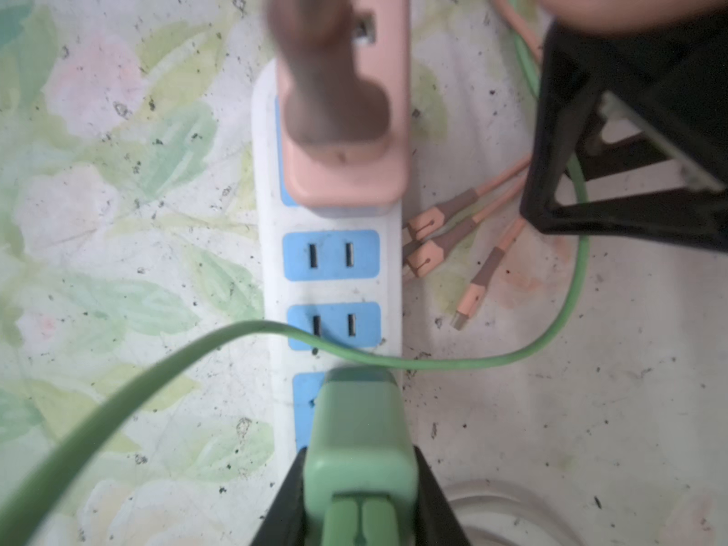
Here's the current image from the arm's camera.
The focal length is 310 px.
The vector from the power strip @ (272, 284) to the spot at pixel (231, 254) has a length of 39 mm.
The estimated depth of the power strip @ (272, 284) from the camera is 106 mm.
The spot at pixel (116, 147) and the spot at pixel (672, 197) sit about 189 mm from each other.
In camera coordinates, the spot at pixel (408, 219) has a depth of 137 mm.
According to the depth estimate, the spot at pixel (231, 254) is 133 mm from the camera.
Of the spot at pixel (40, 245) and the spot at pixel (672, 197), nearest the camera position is the spot at pixel (672, 197).
